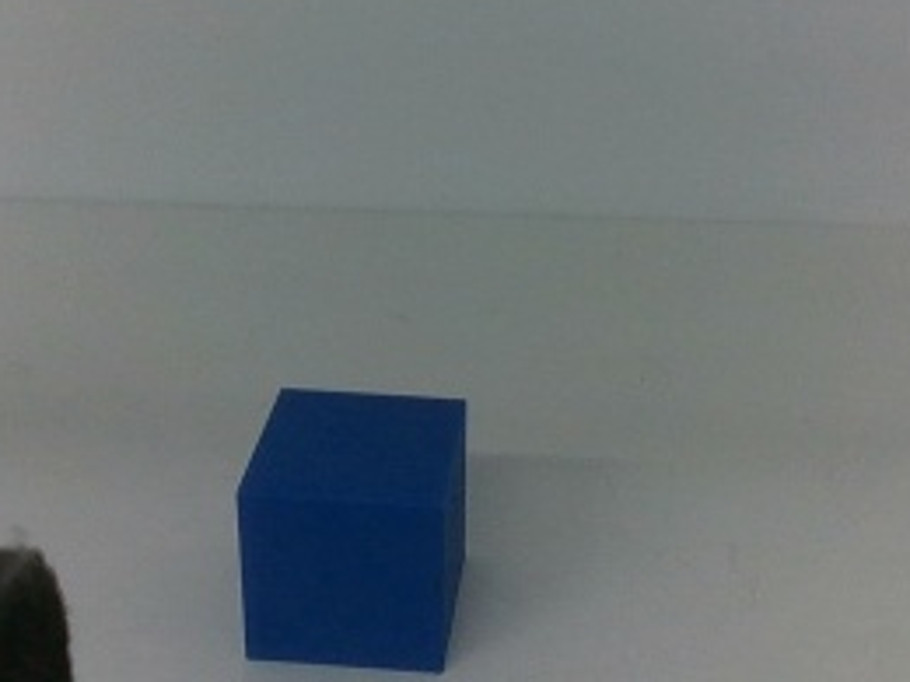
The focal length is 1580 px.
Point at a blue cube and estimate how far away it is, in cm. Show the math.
Pixel: (351, 526)
Edges: (343, 665), (359, 392)
Size in the image = sqrt((359 - 343)^2 + (665 - 392)^2) = 273 px
True size ≈ 6.9 cm
Distance = focal length * true size / size in the image = 1580 * 6.9 / 273 = 39.9 cm
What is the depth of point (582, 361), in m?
0.55
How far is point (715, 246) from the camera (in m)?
0.64
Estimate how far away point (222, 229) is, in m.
0.64
